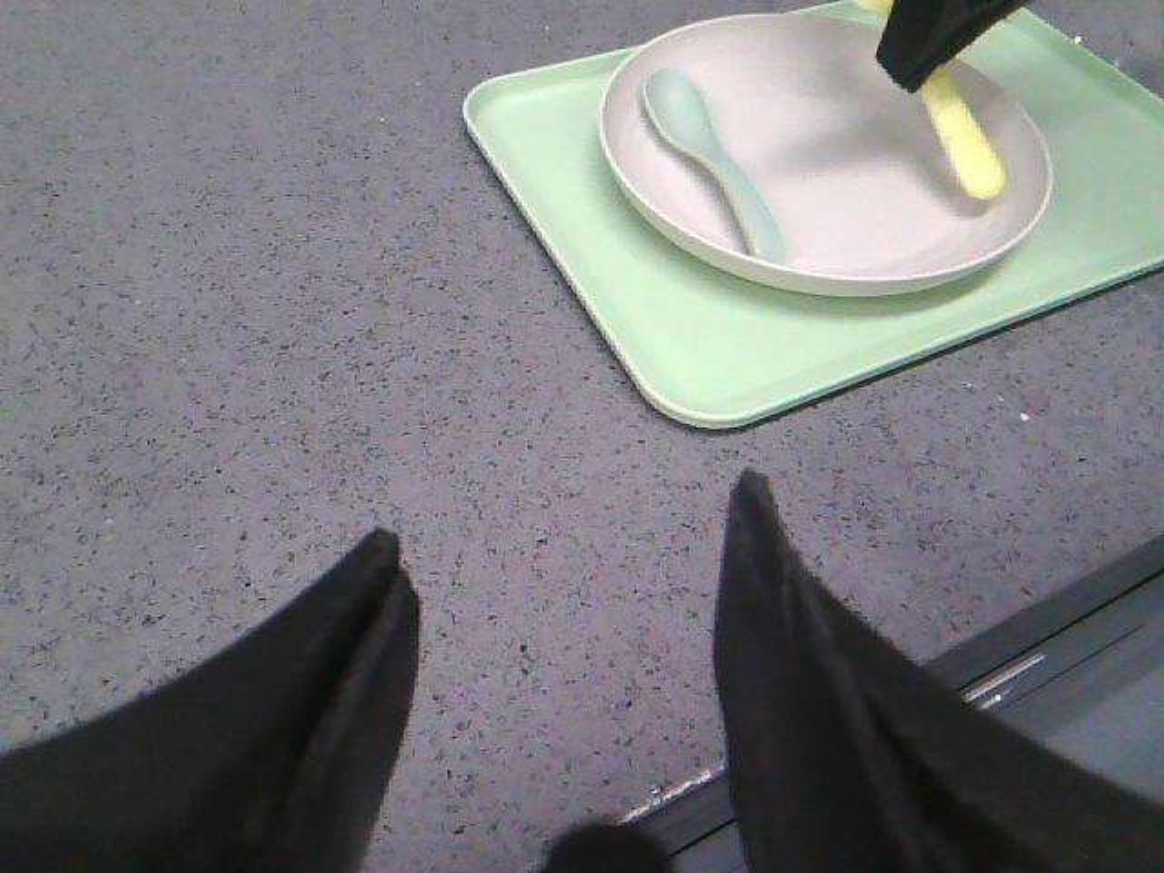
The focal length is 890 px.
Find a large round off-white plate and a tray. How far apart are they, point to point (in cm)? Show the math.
Large round off-white plate: at (842, 155), depth ≈ 47.8 cm
Tray: at (721, 350), depth ≈ 38.9 cm
Offset in the image plane ≈ 13.4 cm
Depth offset = 47.8 − 38.9 = 8.9 cm
Straight-line distance = √(offset in the image plane² + depth offset²) = √(13.4² + 8.9²) = 16.1 cm
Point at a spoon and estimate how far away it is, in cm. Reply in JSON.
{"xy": [677, 110], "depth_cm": 47.3}
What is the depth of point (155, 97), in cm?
50.0
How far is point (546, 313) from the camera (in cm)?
40.3
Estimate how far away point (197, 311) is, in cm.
39.6
